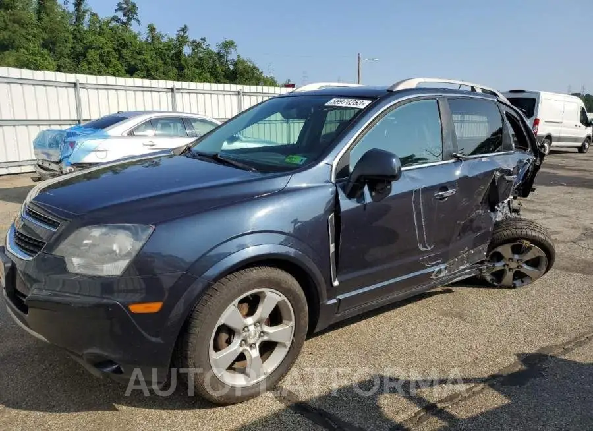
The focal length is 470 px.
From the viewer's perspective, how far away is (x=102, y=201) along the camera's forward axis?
8.00 ft

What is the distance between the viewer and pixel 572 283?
4668 mm

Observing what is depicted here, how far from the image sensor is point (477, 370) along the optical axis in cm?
302

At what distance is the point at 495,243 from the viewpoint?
4258 millimetres

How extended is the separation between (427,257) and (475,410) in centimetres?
114

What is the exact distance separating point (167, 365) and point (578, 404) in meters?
2.30

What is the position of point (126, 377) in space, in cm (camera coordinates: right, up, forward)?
(-81, -78, 226)

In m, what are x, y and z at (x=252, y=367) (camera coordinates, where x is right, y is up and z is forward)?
(-0.25, -0.84, 2.61)

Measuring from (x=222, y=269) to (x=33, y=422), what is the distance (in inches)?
50.3

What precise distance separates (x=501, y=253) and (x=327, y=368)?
2277 mm

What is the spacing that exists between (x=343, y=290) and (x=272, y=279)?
61 centimetres

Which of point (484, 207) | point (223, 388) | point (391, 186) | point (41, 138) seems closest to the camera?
point (223, 388)

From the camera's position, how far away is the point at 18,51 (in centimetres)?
3366

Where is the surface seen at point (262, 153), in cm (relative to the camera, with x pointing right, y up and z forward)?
(-24, 43, 328)

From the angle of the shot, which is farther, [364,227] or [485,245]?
[485,245]

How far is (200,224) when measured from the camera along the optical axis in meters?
2.32

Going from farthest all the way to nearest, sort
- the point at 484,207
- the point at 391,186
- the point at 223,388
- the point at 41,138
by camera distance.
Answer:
the point at 41,138 → the point at 484,207 → the point at 391,186 → the point at 223,388

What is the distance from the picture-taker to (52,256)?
2.29 meters

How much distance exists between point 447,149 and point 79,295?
2715 millimetres

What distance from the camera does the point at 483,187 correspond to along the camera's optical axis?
383cm

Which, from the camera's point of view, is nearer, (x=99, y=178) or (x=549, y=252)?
(x=99, y=178)

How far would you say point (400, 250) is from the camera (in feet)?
10.6

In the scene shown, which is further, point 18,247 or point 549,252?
point 549,252
